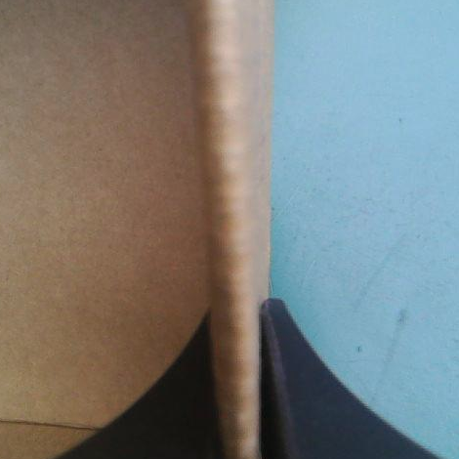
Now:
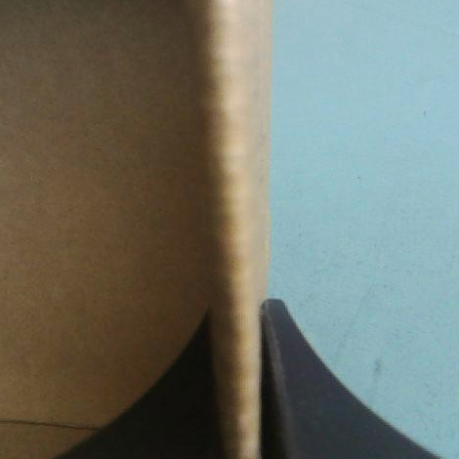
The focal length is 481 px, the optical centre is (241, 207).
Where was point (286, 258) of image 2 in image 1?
[312, 202]
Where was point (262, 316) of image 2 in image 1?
on the gripper
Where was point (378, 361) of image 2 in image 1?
[403, 312]
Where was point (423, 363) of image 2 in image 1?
[454, 318]
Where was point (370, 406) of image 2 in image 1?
[390, 356]
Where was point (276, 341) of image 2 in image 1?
on the gripper
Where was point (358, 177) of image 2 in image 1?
[399, 119]
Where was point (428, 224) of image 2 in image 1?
out of view
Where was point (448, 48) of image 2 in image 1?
out of view
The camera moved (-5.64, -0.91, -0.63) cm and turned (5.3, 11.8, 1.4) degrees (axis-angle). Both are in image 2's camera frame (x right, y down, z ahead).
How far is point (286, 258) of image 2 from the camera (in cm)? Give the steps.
In image 1: (312, 202)
Lens distortion: small
Corrected for the turn = (312, 202) rotated by (-5.3, -11.8, -1.4) degrees = (213, 246)
Parallax in x = 213 - 286 = -73 px
Pixels from centre = 213 - 241 = -28 px
Depth = (focal length × move right - pixels from centre × move ahead) / parallax = (481 × (-5.64) - (-28) × (-0.63)) / (-73) = (-2712.84 - 17.64) / (-73) = -2730.48 / (-73) = 37.4 cm
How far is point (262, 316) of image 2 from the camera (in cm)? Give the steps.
In image 1: it moves with the camera, so can't triangulate
Depth by eye ≈ 10.8 cm
